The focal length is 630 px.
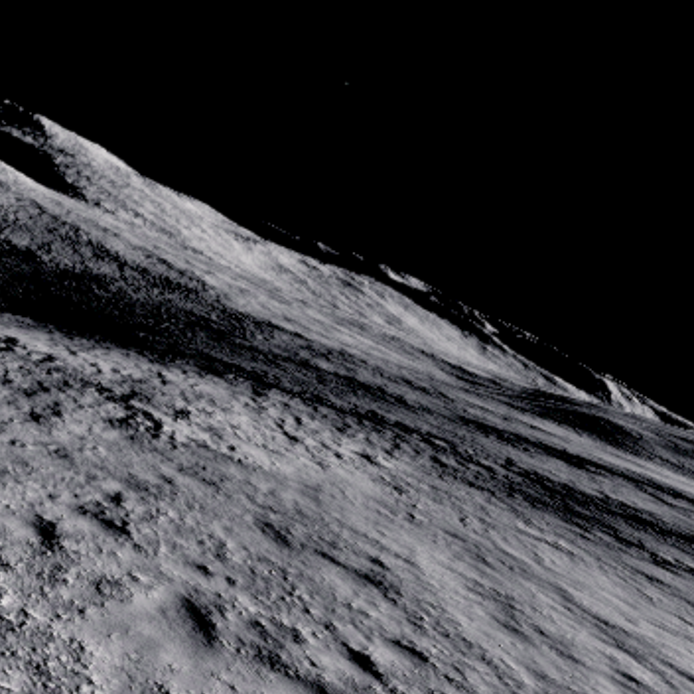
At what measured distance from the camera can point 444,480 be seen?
24.4m

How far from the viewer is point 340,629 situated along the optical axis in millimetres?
7569

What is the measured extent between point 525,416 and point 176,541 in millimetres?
72866

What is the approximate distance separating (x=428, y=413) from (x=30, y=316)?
31.7m

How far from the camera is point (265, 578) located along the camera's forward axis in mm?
8316

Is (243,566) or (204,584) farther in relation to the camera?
(243,566)

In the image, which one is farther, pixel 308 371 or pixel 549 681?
pixel 308 371

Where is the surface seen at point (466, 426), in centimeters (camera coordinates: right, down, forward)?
(859, 611, 4681)

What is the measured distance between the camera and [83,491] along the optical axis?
9.17 metres

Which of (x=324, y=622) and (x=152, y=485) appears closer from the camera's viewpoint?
(x=324, y=622)

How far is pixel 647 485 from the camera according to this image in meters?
40.4

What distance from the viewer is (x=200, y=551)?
333 inches

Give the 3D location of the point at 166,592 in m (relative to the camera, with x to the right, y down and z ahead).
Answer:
(-2.03, 2.77, 6.81)

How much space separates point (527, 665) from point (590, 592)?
23.0ft

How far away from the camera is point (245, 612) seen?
706 centimetres

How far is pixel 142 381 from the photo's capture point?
25009mm

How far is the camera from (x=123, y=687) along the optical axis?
15.9ft

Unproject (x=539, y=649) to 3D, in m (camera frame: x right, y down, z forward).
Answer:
(2.89, 4.65, 9.60)

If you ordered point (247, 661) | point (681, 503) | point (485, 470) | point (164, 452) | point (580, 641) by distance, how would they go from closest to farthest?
1. point (247, 661)
2. point (580, 641)
3. point (164, 452)
4. point (485, 470)
5. point (681, 503)

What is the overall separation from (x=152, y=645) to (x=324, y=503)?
28.2ft

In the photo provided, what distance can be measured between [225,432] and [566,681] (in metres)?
12.5

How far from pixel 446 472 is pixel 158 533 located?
756 inches

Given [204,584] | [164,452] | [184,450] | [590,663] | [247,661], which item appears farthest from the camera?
[184,450]
